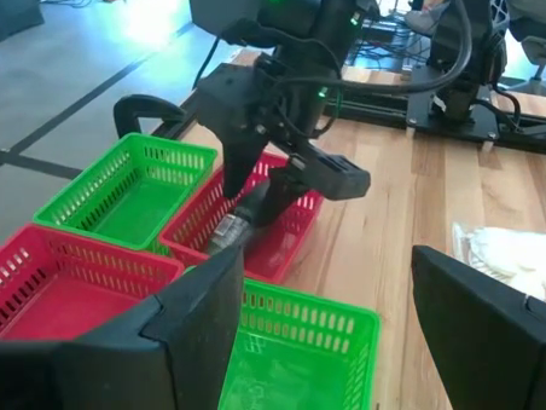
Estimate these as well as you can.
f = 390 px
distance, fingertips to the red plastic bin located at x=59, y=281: 34cm
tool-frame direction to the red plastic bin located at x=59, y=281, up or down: down
